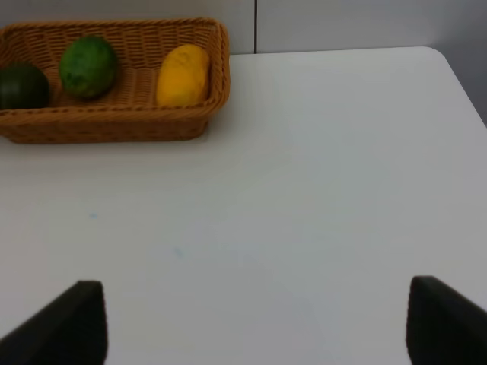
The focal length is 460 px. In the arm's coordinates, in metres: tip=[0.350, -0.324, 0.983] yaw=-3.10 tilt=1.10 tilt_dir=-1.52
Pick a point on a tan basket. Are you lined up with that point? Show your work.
Tan basket: pixel (127, 114)
Where the gripper would land if it went straight down: below the picture
Offset right in the picture: about -0.126 m
Offset up in the picture: about 0.308 m
Picture right, in the arm's axes = (cos(yaw), sin(yaw)) = (cos(-3.10), sin(-3.10)) = (-0.999, -0.042)
Picture up, in the arm's axes = (-sin(yaw), cos(yaw)) = (0.042, -0.999)
Move = offset right * picture right + offset up * picture up = -0.126 * (-0.999, -0.042) + 0.308 * (0.042, -0.999) = (0.139, -0.302) m
Target = tip + move = (0.350, -0.324) + (0.139, -0.302) = (0.489, -0.626) m
Distance to move = sqrt(0.139^2 + (-0.302)^2) = 0.332 m
Lined up (within 0.02 m)? 0.332 >= 0.02, so no
